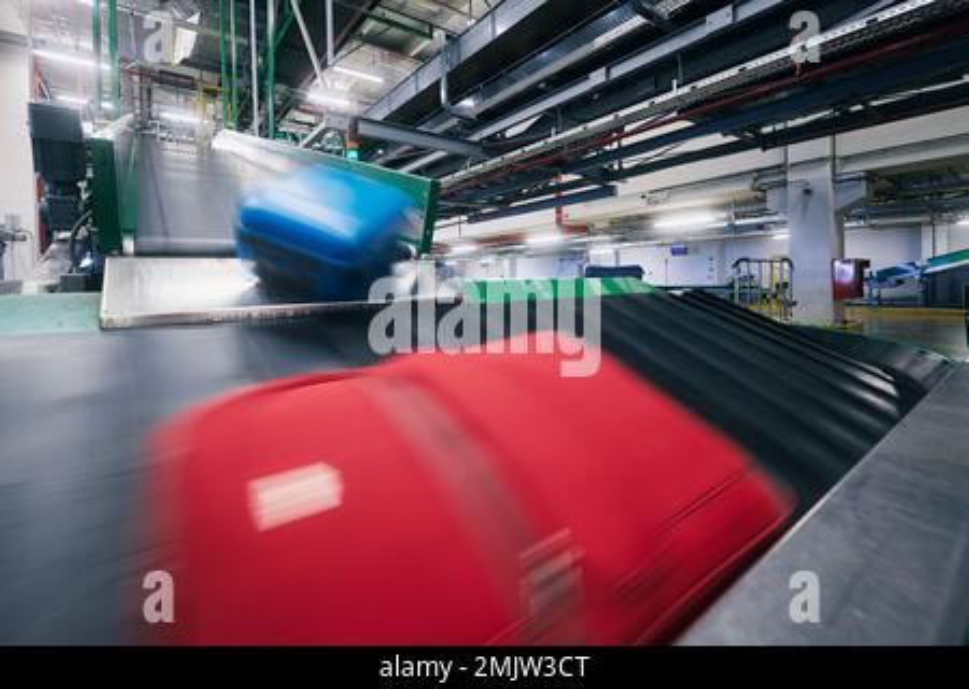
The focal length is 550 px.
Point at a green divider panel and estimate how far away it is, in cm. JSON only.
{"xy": [552, 289], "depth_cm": 249.7}
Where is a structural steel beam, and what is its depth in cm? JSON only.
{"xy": [397, 136], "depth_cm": 485.2}
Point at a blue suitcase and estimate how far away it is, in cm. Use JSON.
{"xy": [324, 231], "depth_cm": 174.3}
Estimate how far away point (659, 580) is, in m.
1.160
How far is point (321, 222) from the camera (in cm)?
173.8
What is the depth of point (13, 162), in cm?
525.6
